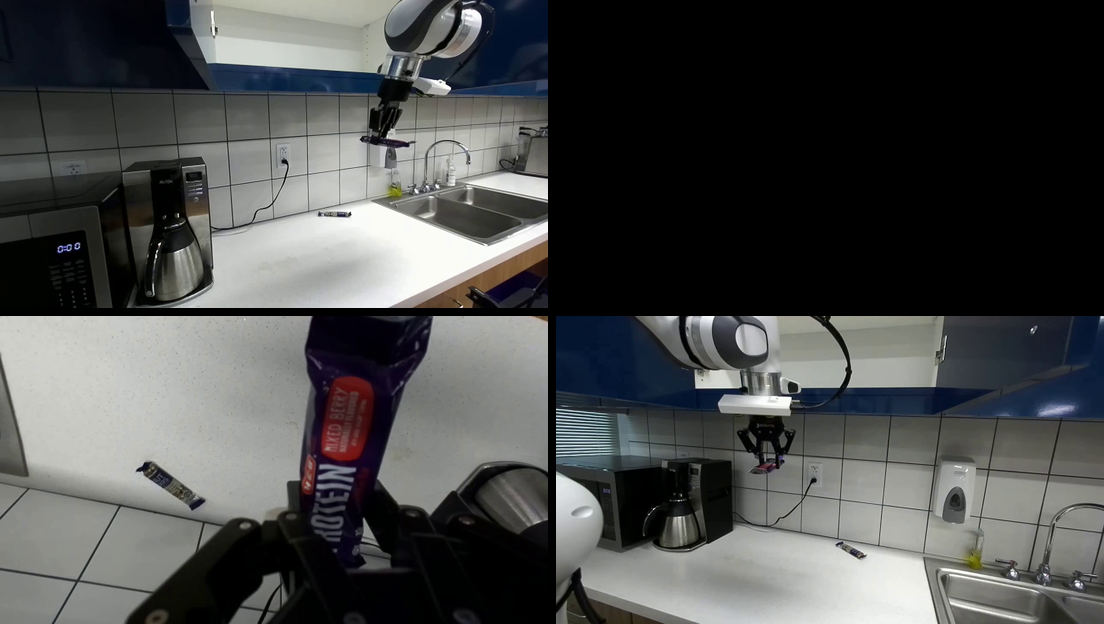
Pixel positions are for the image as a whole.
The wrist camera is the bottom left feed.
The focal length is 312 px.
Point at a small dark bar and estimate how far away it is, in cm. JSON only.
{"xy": [171, 486], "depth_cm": 69.8}
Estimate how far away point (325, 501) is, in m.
0.142
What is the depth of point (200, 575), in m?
0.091
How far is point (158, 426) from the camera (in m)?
0.617
